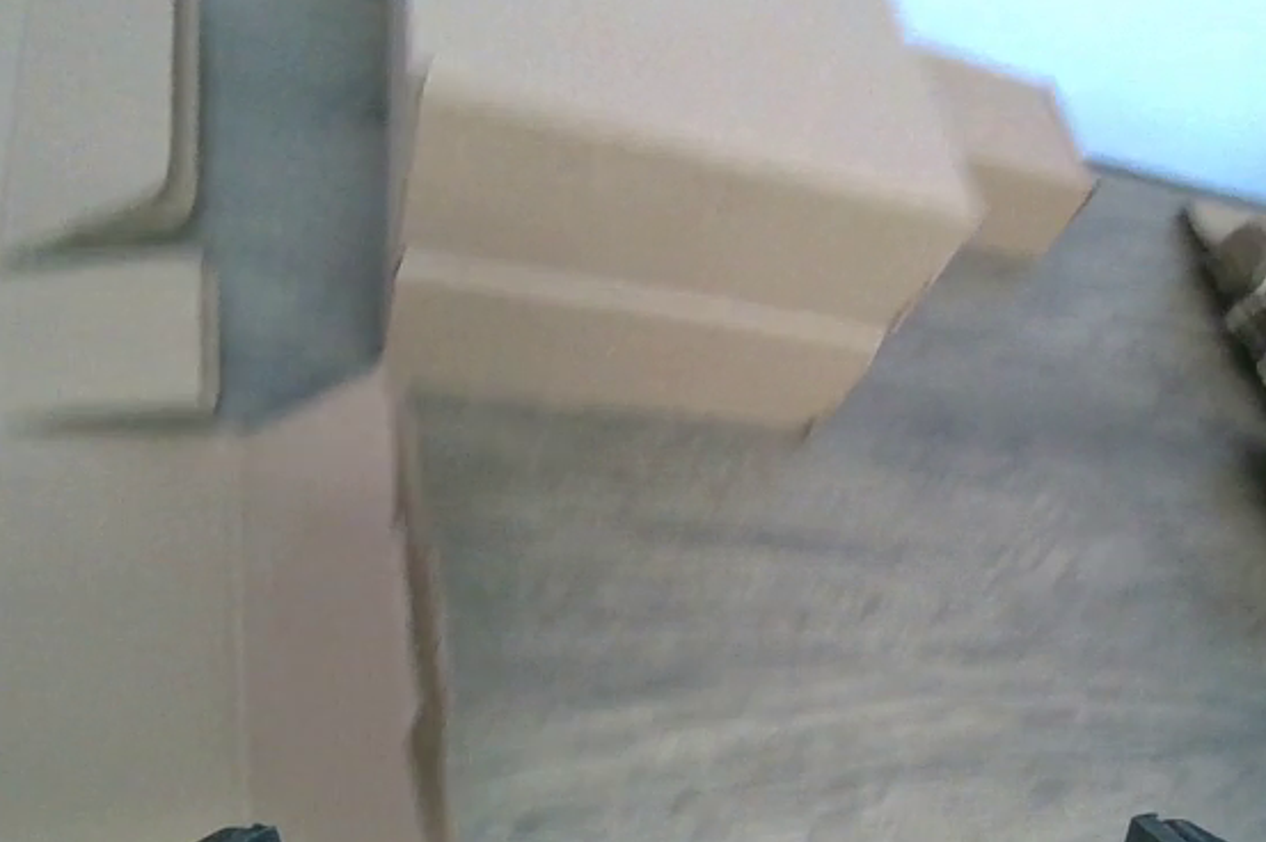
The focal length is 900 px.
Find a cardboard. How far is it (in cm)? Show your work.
Location: (1006, 120)
Endpoints: (992, 69), (1043, 250)
Apparent size = √((1043 - 992)² + (250 - 69)²) = 188 px
Actual size ≈ 10.8 cm
Depth = focal length · actual size / apparent size = 900 · 10.8 / 188 = 51.7 cm
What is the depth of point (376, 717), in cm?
22.9
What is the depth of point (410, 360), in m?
0.310
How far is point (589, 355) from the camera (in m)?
0.323
